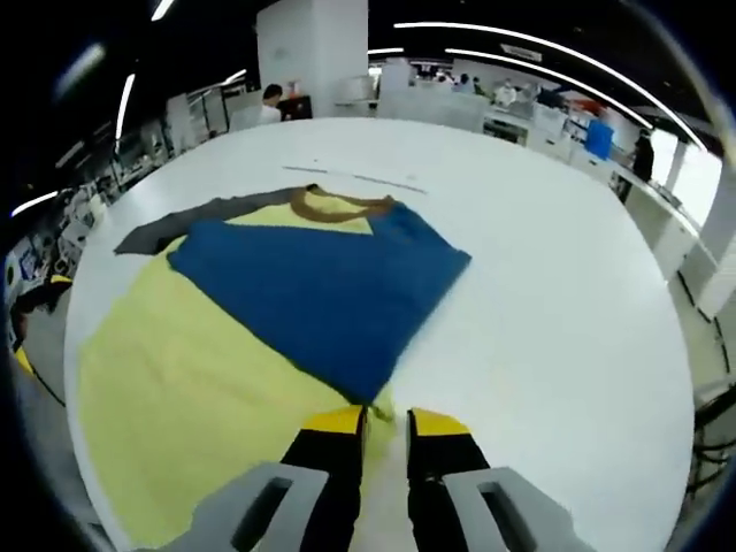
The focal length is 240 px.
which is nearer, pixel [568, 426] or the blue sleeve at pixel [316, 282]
Pixel [568, 426].
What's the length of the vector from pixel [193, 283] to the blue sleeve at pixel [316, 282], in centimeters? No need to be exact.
13 centimeters.
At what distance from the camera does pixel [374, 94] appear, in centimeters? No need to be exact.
192 centimeters.
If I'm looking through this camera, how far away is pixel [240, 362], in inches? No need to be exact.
5 inches.
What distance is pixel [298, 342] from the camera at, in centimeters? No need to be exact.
15 centimeters.
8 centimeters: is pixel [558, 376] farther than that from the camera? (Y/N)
Y.
